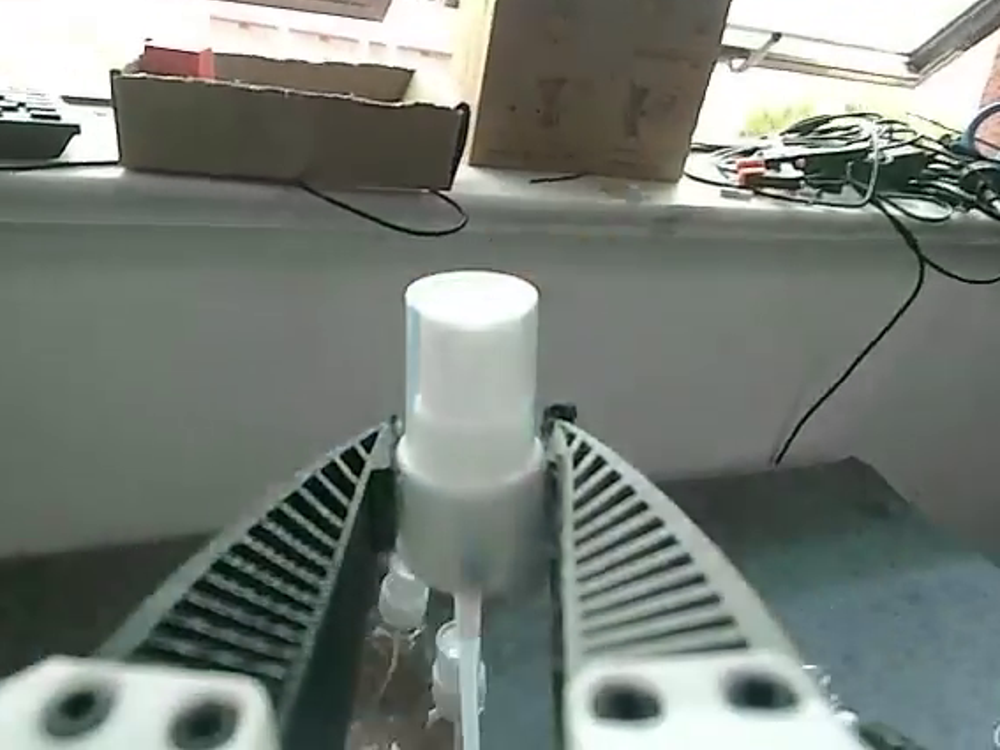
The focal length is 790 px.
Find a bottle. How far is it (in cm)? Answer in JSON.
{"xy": [397, 613], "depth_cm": 36.8}
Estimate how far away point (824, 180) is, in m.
0.678
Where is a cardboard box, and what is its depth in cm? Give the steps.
Location: (595, 4)
Edges: (462, 25), (718, 51)
Size in pixels = sqrt((718 - 462)^2 + (51 - 25)^2) = 257 px
Actual size ≈ 18.8 cm
Depth = focal length * actual size / size in pixels = 790 * 18.8 / 257 = 57.8 cm
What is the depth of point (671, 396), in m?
0.681
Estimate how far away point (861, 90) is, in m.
1.283
